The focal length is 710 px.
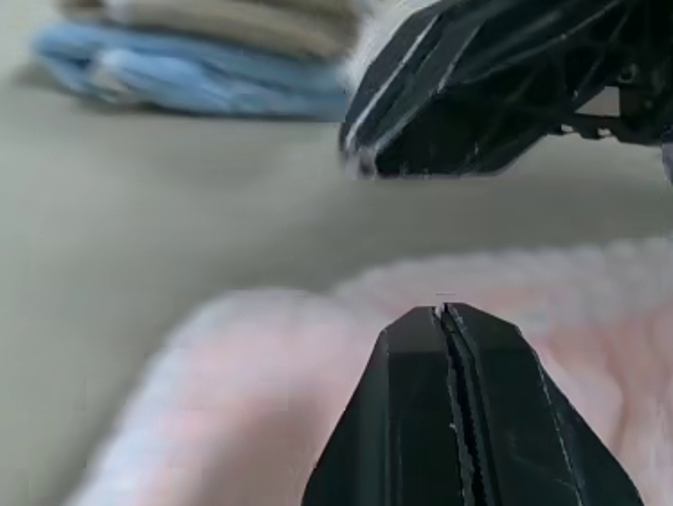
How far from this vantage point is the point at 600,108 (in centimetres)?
16.1

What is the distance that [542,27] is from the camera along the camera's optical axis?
12.9cm

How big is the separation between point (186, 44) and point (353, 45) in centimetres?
8.3

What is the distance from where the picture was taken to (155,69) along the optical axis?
0.354 meters

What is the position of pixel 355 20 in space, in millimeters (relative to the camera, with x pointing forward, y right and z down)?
(336, 9, -109)

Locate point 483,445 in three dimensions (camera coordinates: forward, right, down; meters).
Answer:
(0.064, 0.014, 0.018)

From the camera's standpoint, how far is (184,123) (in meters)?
0.358

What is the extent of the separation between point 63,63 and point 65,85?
17 mm

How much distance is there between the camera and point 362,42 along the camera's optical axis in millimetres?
354

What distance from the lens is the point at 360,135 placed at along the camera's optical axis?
0.369 feet

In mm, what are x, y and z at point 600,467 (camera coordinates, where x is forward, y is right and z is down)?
(64, 25, 20)

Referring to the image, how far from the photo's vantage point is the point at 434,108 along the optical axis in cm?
11.2

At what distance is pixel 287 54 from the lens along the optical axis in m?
0.354

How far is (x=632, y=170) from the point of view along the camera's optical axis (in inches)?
13.31

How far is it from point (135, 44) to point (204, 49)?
0.110ft
